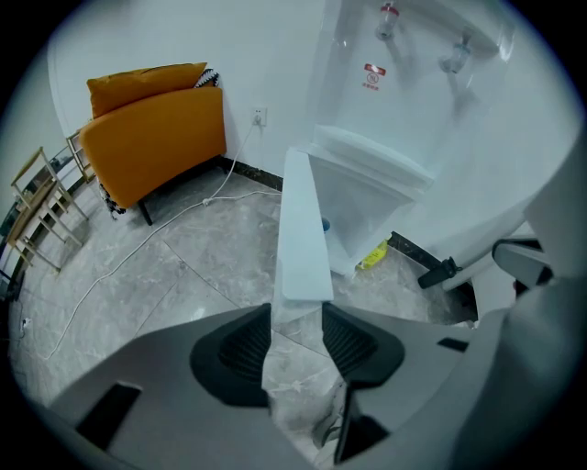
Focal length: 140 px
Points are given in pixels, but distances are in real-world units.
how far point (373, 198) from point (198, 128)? 32.8 inches.
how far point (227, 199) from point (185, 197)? 10.2 inches.
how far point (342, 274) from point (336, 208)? 10.6 inches.
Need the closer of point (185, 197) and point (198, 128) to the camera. Point (198, 128).
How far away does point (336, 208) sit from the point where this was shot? 17.6 inches.
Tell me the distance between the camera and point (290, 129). 20.7 inches.
